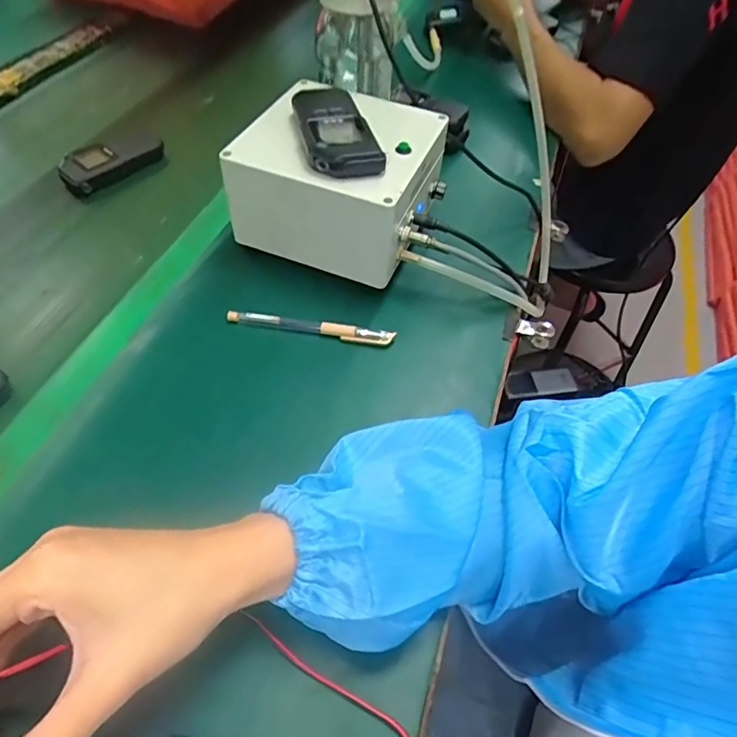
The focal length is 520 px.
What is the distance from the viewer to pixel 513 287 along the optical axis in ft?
1.602

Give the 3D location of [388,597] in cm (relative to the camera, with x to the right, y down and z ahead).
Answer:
(1.0, 11.6, 26.4)

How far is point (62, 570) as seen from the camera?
221 mm

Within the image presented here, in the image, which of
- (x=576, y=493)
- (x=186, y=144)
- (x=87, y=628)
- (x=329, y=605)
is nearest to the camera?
(x=87, y=628)

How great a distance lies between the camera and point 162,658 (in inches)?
9.24

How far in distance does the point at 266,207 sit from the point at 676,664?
42.1cm

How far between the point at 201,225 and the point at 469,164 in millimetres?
276

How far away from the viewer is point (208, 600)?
0.247 m

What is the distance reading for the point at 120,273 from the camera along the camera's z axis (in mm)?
499

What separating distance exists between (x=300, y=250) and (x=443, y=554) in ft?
1.002

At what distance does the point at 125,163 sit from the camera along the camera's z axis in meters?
0.600

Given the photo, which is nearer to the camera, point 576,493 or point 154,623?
point 154,623

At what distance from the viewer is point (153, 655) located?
232mm

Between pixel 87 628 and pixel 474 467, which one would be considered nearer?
pixel 87 628

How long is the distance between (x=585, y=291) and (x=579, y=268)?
0.208 ft

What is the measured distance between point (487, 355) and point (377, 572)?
0.250 meters

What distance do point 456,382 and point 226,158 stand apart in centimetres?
27.0

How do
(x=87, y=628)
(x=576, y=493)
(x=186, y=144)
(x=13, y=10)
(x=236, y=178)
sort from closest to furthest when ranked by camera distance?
1. (x=87, y=628)
2. (x=576, y=493)
3. (x=236, y=178)
4. (x=186, y=144)
5. (x=13, y=10)

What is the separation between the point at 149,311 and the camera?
1.536 ft

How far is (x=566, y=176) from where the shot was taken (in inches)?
30.62

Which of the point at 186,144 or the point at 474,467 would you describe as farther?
the point at 186,144

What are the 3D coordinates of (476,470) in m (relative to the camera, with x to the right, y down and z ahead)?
(0.064, 0.060, 0.309)

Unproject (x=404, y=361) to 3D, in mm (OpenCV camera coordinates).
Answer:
(31, -6, 454)
